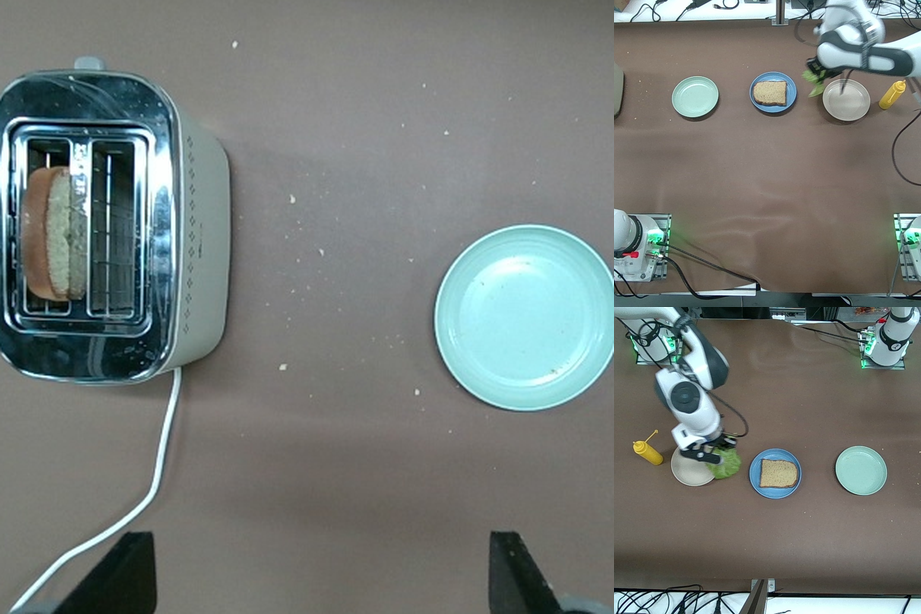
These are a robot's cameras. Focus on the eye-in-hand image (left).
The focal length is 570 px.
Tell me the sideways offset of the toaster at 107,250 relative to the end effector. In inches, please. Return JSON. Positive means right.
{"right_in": -8.0}

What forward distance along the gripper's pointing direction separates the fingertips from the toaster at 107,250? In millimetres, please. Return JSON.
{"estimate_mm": 318}

